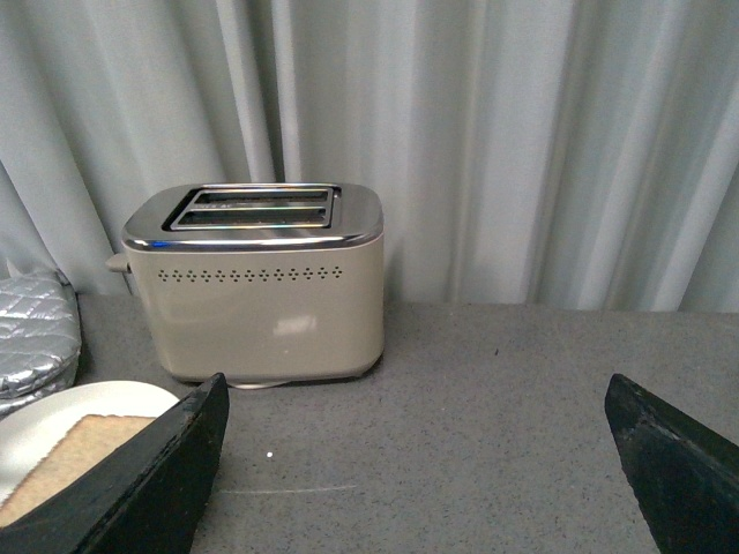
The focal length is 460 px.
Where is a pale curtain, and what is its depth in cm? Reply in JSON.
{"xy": [485, 151], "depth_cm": 58.4}
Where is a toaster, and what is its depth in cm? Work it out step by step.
Pixel: (260, 290)
Edge pixels: (137, 285), (382, 285)
Apparent size = 382 - 137 = 245 px
Real size ~ 23.3 cm
Distance = focal length * real size / apparent size = 460 * 23.3 / 245 = 43.7 cm
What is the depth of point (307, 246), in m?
0.408
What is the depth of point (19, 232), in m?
0.617
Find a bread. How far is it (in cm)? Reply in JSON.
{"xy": [75, 456], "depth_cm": 32.8}
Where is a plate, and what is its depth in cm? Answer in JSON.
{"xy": [58, 409], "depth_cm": 44.0}
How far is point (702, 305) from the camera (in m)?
0.646
